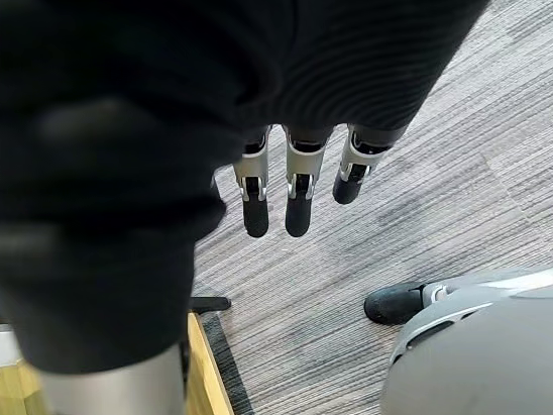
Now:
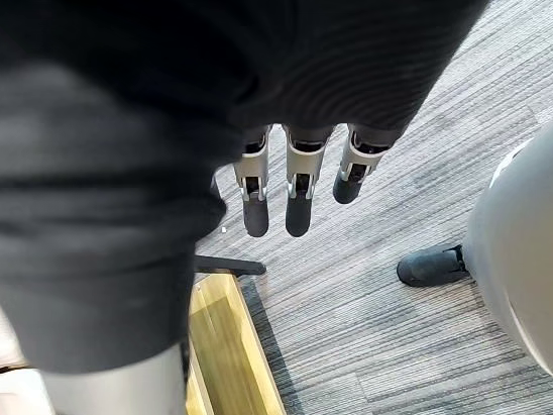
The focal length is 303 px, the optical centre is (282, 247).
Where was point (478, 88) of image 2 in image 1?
[435, 134]
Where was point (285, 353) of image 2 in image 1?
[251, 395]
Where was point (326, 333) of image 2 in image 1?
[294, 372]
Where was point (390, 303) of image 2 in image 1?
[358, 340]
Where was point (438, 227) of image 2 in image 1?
[402, 265]
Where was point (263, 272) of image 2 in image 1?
[228, 307]
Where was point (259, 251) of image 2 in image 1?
[225, 285]
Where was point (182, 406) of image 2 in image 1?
on the gripper
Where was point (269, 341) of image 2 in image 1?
[235, 382]
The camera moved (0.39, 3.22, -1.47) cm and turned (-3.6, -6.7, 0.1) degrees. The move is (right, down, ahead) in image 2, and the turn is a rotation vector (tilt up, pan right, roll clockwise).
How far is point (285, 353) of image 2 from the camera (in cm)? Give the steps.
In image 1: (251, 395)
Lens distortion: small
Corrected for the turn = (251, 395) rotated by (3.6, 6.7, -0.1) degrees = (287, 371)
Disparity in y = 371 - 353 = 18 px
Pixels from centre = 371 - 247 = 124 px
Depth = (focal length * move down - pixels from centre * move ahead) / disparity = (303 * 3.22 - 124 * (-1.47)) / 18 = (975.66 - (-182.28)) / 18 = 1157.94 / 18 = 64.3 cm
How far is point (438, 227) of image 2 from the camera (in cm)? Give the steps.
In image 1: (402, 265)
Lens distortion: small
Corrected for the turn = (402, 265) rotated by (3.6, 6.7, -0.1) degrees = (445, 246)
Disparity in y = 246 - 227 = 19 px
Pixels from centre = 246 - 247 = -1 px
Depth = (focal length * move down - pixels from centre * move ahead) / disparity = (303 * 3.22 - (-1) * (-1.47)) / 19 = (975.66 - 1.47) / 19 = 974.19 / 19 = 51.3 cm
